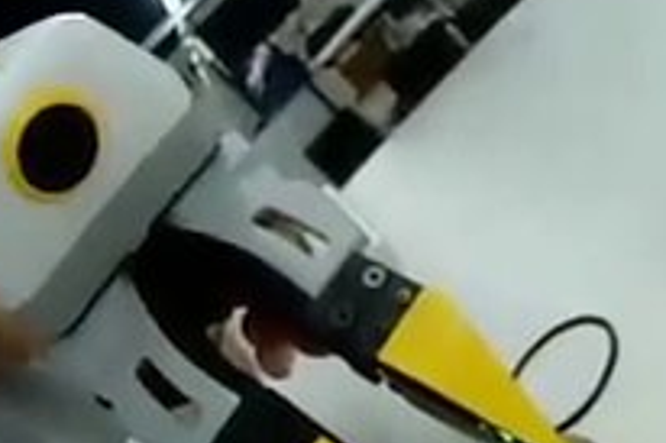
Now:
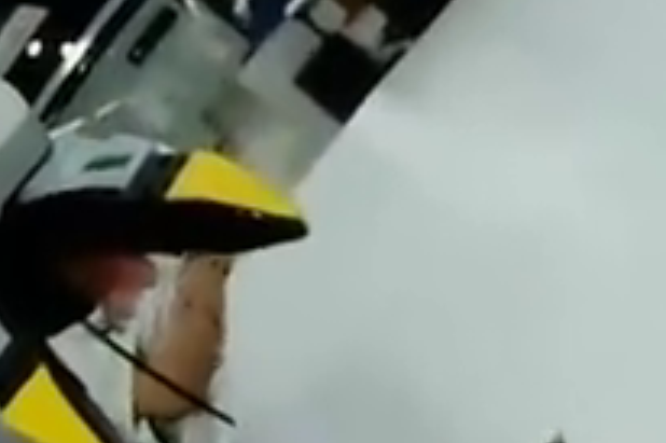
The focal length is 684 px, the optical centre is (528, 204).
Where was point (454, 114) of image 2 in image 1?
[467, 134]
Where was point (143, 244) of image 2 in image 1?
moved
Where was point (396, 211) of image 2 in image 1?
[415, 208]
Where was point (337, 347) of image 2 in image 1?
hidden
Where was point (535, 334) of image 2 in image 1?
[529, 258]
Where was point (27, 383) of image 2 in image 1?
moved
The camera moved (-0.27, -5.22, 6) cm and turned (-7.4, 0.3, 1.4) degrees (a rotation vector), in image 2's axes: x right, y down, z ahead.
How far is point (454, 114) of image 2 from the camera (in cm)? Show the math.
Match in image 1: (467, 134)
Lens distortion: small
Corrected for the turn = (467, 134) rotated by (7.4, -0.3, -1.4) degrees = (459, 45)
Disparity in y = 45 − 114 = -69 px
Pixels from centre = 45 − 204 = -159 px
Depth = (focal length × move down − pixels from centre × move ahead) / disparity = (684 × (-5.22) − (-159) × 6) / (-69) = (-3570.48 − (-954)) / (-69) = -2616.48 / (-69) = 37.9 cm
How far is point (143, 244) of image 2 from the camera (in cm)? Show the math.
Match in image 1: it moved, so can't triangulate
Depth ≈ 20.2 cm
